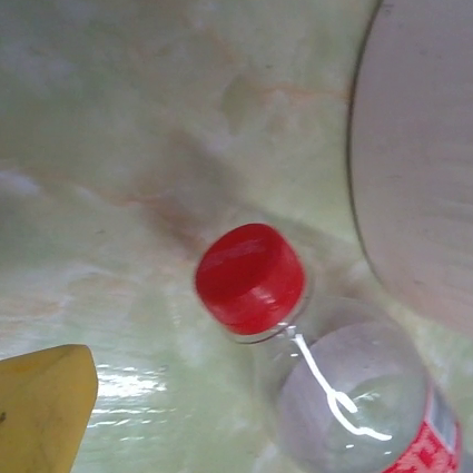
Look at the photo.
[request] If a robot asked for the item further left, in the camera's view, chose wrongly, which did it take, the bottle at (353, 403) or the smooth red cap at (249, 281)?
[reply] the bottle
[request] Which way would a fan aimed from the smooth red cap at (249, 281) at the bottle at (353, 403) push the air, left or right as seen by the camera?
[reply] right
